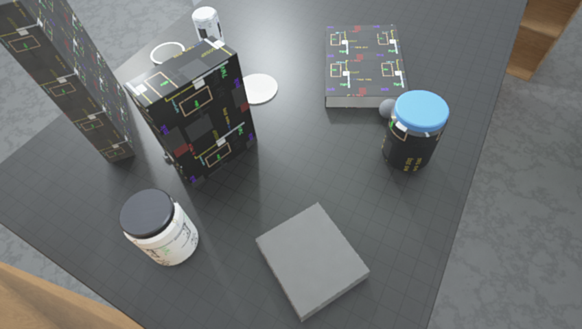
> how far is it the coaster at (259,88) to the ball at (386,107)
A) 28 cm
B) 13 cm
A) 28 cm
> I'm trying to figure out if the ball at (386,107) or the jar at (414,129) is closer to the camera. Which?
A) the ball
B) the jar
B) the jar
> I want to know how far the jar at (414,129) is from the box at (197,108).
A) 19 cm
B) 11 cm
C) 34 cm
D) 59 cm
C) 34 cm
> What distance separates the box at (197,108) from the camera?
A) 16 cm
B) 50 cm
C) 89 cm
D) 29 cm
B) 50 cm
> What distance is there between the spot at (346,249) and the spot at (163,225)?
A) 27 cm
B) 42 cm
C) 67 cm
A) 27 cm
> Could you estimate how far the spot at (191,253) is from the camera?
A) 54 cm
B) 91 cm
A) 54 cm
